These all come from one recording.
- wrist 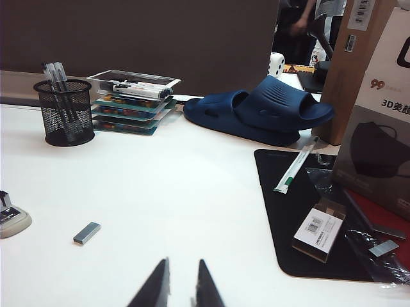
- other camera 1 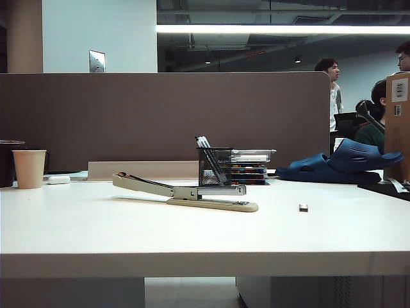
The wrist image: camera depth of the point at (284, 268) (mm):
303
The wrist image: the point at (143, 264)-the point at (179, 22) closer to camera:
point at (143, 264)
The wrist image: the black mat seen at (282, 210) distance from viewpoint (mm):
387
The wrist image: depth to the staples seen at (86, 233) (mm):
325
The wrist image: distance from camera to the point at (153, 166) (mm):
473
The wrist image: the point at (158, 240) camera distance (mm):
328
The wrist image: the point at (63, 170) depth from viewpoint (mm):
441
